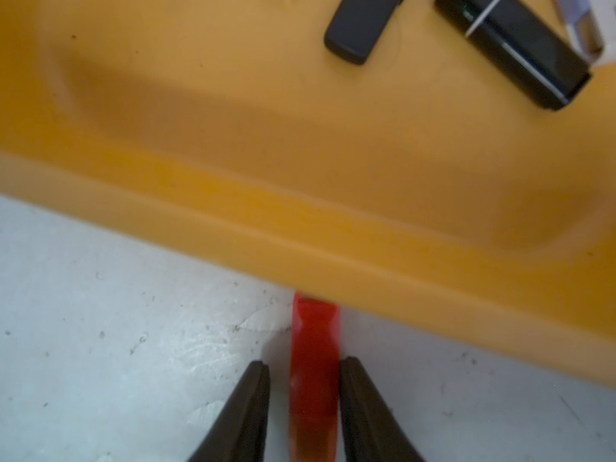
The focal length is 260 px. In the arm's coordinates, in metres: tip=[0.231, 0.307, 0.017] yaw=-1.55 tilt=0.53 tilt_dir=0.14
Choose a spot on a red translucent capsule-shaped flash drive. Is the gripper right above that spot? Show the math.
Red translucent capsule-shaped flash drive: pixel (314, 350)
Where the gripper would land: (303, 375)
Offset right in the image ≈ 0.004 m
Offset up in the image ≈ 0.012 m
Image right, in the arm's axes = (cos(yaw), sin(yaw)) = (cos(-1.55), sin(-1.55)) = (0.021, -1.000)
Image up, in the arm's axes = (-sin(yaw), cos(yaw)) = (1.000, 0.021)
Move = offset right × image right + offset up × image up = 0.004 × (0.021, -1.000) + 0.012 × (1.000, 0.021) = (0.012, -0.004) m
New position = tip + move = (0.231, 0.307) + (0.012, -0.004) = (0.243, 0.303) m
Distance to move = √(0.012² + (-0.004)²) = 0.013 m
Lined up (within 0.02 m)? 0.013 < 0.02, so yes
